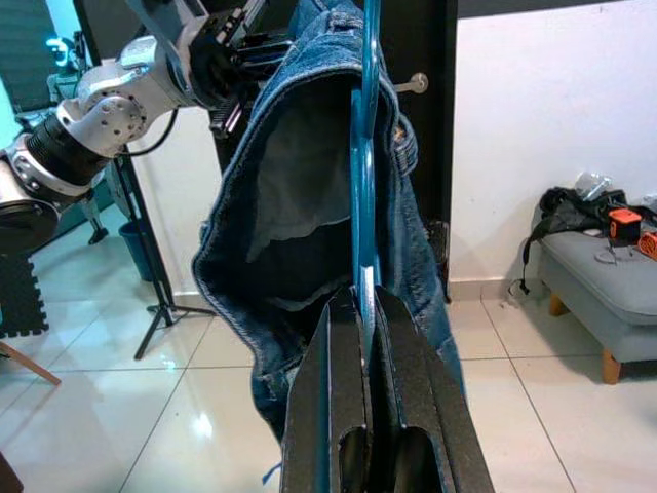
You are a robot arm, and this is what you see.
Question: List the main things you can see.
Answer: I can see denim jeans, a blue hanger, a robot arm, gripper fingers, a grey padded seat, a bin, a black stand and a tiled floor.

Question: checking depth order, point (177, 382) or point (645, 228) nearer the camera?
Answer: point (645, 228)

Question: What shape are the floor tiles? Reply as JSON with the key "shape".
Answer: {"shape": "rectangular"}

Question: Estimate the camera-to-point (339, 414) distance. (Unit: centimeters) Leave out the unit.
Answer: 6.5

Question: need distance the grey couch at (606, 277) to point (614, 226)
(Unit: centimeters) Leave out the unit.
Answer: 16.6

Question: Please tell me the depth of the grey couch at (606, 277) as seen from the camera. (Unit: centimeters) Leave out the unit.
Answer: 103.2

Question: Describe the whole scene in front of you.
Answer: A pair of blue jeans hangs with its waist opening facing me, while my dark gripper fingers hold a blue piece that looks like part of a hanger. A white and black robot arm reaches in from the left. Behind them is a room with a shiny tiled floor, white walls and a grey padded seat with a black bag and some orange items on it.

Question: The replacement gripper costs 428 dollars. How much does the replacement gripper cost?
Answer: The replacement gripper costs 428 dollars.

